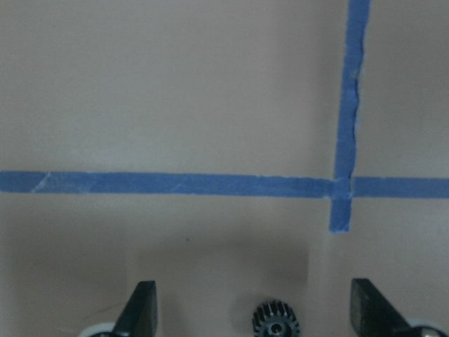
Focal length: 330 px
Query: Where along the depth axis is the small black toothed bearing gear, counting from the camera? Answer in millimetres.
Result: 153
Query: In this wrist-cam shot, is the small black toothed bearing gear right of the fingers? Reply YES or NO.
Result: YES
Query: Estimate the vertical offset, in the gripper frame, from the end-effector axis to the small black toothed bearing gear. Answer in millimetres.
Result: down 12
